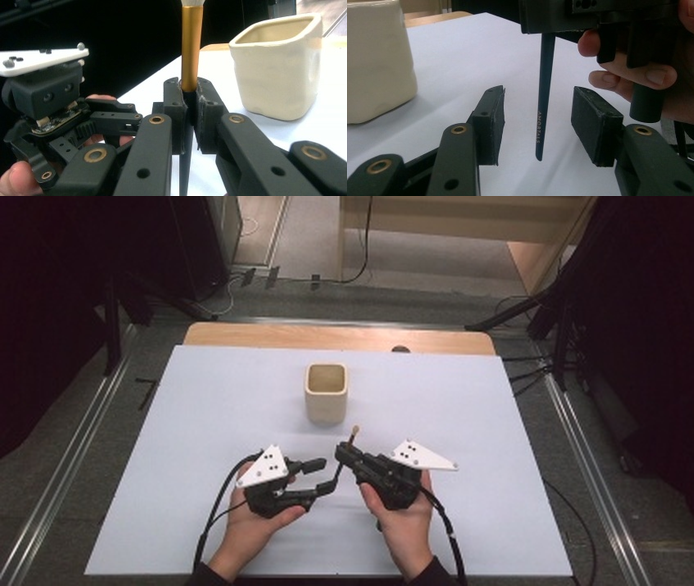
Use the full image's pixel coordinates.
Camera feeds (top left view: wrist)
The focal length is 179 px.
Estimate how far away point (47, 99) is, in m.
0.15
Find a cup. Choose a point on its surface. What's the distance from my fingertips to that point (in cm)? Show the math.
Where the fingertips would meet: at (187, 108), depth: about 11.2 cm
Cup: at (278, 70), depth: about 18.6 cm
Ahead = object depth - fingertip depth = 18.6 - 11.2 = 7.4 cm
Right of the fingertips: about 10.1 cm
Down from the fingertips: about -3.6 cm
Straight-line distance = sqrt(ahead^2 + right^2 + down^2) = sqrt(7.4^2 + 10.1^2 + (-3.6)^2) = 13.0 cm
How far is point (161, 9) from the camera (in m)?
1.03
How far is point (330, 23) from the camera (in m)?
1.85
